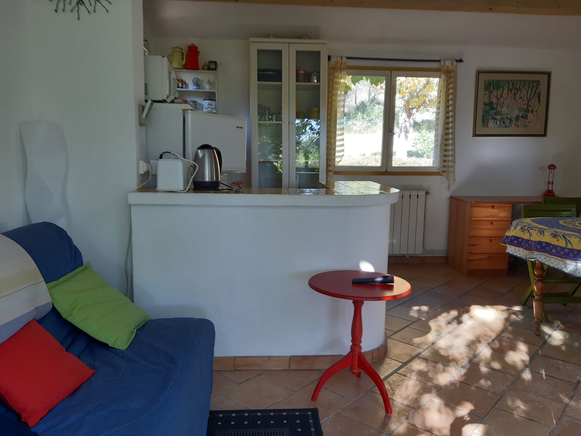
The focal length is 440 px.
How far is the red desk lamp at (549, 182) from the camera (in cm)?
470.4
